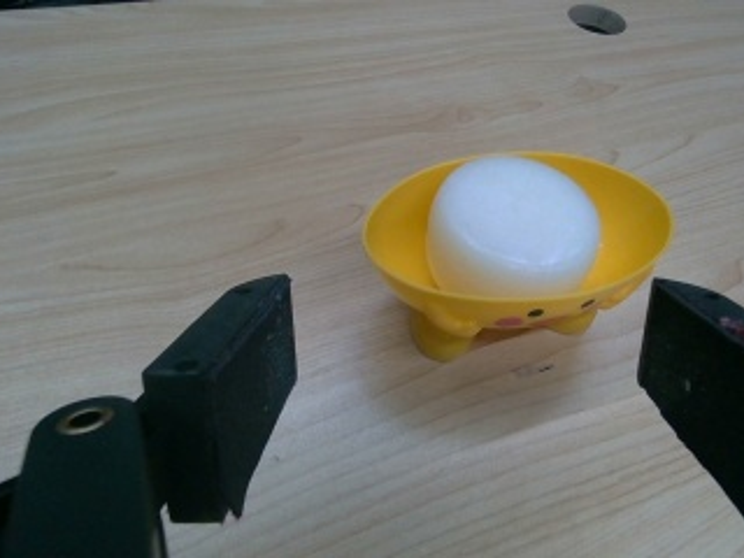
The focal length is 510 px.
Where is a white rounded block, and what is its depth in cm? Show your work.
Location: (514, 224)
Edges: (428, 226), (598, 226)
Size in the image = 598 - 428 = 170 px
True size ≈ 6.4 cm
Distance = focal length × true size / size in the image = 510 × 6.4 / 170 = 19.2 cm
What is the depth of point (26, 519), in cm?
4.8
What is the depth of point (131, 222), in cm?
24.5
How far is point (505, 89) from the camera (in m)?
0.345
